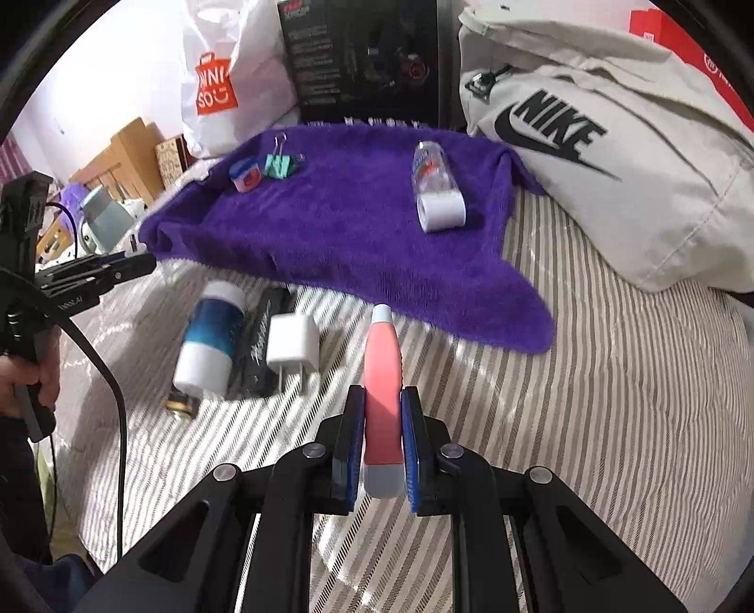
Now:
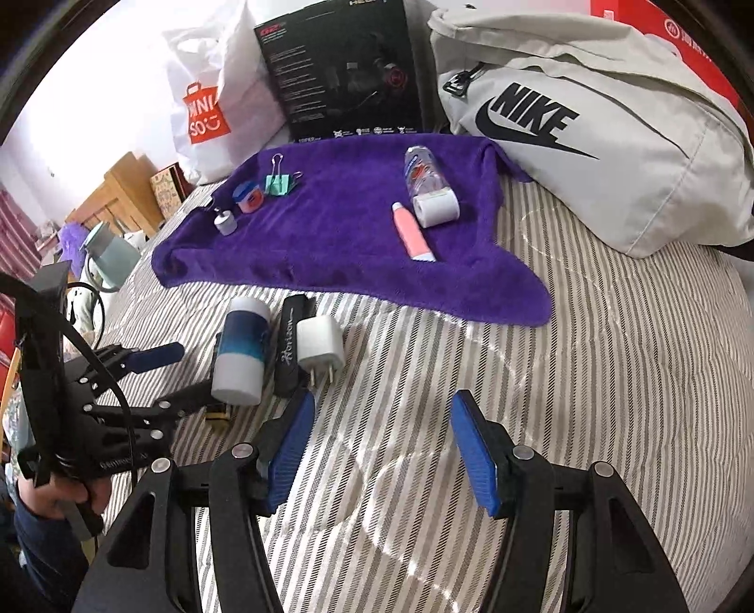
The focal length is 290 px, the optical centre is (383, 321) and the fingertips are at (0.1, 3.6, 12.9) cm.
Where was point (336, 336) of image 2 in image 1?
[312, 338]
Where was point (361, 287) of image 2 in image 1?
[347, 286]
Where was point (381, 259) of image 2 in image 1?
[373, 256]
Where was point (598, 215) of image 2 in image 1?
[613, 242]
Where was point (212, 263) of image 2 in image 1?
[196, 241]
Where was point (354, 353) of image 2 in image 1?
[330, 359]
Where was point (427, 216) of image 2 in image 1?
[430, 218]
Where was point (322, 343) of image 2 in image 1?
[295, 343]
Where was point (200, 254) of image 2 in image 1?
[186, 230]
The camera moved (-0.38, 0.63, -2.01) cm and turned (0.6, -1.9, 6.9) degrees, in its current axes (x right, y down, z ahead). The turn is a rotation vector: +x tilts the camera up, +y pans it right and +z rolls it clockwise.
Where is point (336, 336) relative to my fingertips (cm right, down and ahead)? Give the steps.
In image 1: (312, 338)
Lens distortion: small
Without the rotation = (312, 338) rotated by (-0.6, 1.9, -6.9) degrees = (325, 349)
Shift in y = 349 - 336 = 13 px
Pixels from centre = 349 - 321 = 28 px
Depth = (focal length × move down - pixels from centre × move ahead) / shift = (290 × 0.63 - 28 × (-2.01)) / 13 = (182.7 - (-56.28)) / 13 = 238.98 / 13 = 18.4 cm
Right of the camera = (x - centre x) × depth / focal length = (336 - 383) × 18.4 / 290 = -3.0 cm
Down from the camera = (y - centre y) × depth / focal length = (336 - 321) × 18.4 / 290 = 1.0 cm
From the fingertips = (right, down, depth) - fingertips = (-3.0, 1.0, 18.4) - (0.1, 3.6, 12.9) = (-3.1, -2.6, 5.5) cm
Is that point where the fingertips would close? no
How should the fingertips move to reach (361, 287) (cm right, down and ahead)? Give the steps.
In image 1: (347, 286)
Lens distortion: small
Without the rotation = (347, 286) rotated by (-0.6, 1.9, -6.9) degrees = (353, 293)
Shift in x = 353 - 361 = -8 px, too small to triangulate
Depth ≈ 20.8 cm
Right of the camera = (x - centre x) × depth / focal length = (361 - 383) × 20.8 / 290 = -1.6 cm
Down from the camera = (y - centre y) × depth / focal length = (287 - 321) × 20.8 / 290 = -2.4 cm
From the fingertips = (right, down, depth) - fingertips = (-1.6, -2.4, 20.8) - (0.1, 3.6, 12.9) = (-1.7, -6.0, 7.9) cm
Is that point where the fingertips would close? no
